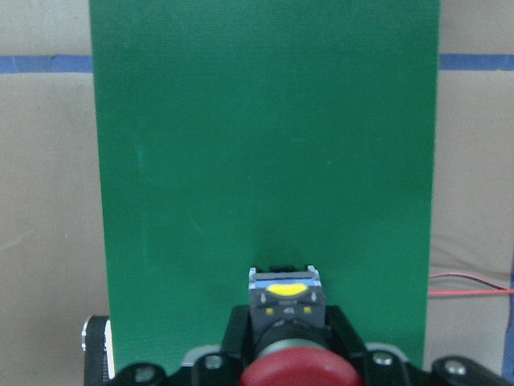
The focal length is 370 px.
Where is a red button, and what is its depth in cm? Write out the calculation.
Pixel: (299, 371)
Opposite edges: (250, 364), (350, 364)
Span in pixels = 350 - 250 = 100 px
Real span ≈ 3.1 cm
Distance from the camera = focal length × real span / span in pixels = 370 × 3.1 / 100 = 11.5 cm
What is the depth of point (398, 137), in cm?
16.6
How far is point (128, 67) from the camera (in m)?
0.159
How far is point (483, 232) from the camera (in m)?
0.250
